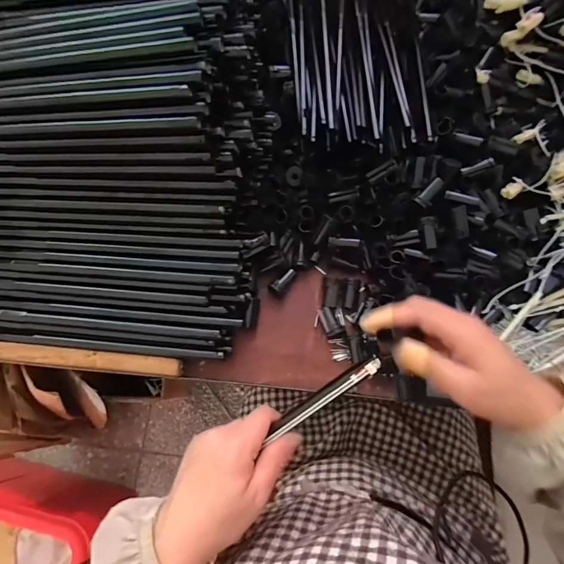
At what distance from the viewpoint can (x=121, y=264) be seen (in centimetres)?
36.5

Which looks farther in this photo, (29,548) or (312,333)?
(29,548)

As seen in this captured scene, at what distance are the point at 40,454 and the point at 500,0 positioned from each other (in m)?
1.394

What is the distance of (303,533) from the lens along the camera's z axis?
28.4 centimetres

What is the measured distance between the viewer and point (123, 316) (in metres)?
0.367

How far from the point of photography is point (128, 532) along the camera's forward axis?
246 mm

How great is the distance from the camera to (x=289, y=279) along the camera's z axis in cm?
40.3

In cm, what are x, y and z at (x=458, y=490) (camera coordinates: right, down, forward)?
(23.3, 27.5, 45.9)

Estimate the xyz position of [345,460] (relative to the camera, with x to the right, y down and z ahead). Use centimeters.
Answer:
(7.8, 21.8, 42.5)

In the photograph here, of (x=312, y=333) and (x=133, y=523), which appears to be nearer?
(x=133, y=523)

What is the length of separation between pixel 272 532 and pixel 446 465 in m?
0.298

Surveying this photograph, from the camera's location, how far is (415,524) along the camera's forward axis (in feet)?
1.048

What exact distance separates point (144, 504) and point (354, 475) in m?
0.242

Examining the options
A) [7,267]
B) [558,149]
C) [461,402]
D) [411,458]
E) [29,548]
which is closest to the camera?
[461,402]

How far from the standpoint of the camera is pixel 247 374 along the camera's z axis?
0.385 meters

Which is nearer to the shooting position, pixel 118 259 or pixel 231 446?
pixel 231 446

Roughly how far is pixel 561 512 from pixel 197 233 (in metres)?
0.379

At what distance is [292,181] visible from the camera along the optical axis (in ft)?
1.357

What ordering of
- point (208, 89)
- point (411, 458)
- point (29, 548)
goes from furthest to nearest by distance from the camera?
point (29, 548) → point (411, 458) → point (208, 89)

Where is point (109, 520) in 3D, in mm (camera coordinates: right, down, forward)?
(-126, 174, 253)

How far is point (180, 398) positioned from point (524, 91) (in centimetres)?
105.1

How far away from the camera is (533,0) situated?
1.302 feet

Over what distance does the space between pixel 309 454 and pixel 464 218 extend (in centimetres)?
35.1
